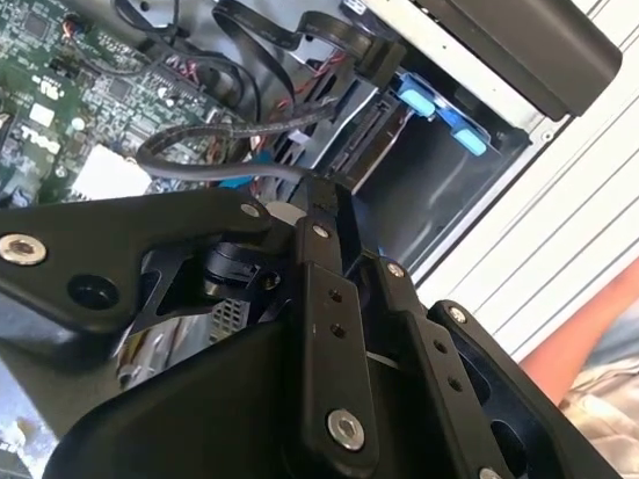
Roughly how far is point (258, 249) from point (51, 282) in the actual scene? Answer in mm. Just the number.
50

From where the camera is, is point (258, 249) the more distant one compared to point (84, 224)?
Yes.

I wonder if point (597, 17) is further away from the camera than point (191, 432).
Yes.

i need the depth for point (565, 182)
Answer in mm. Just the number.
402

From the camera, how far is point (5, 89)? Answer in mm. Just the number.
298

What's the camera depth reading for point (51, 282)? Answer in mm. Just the number.
65

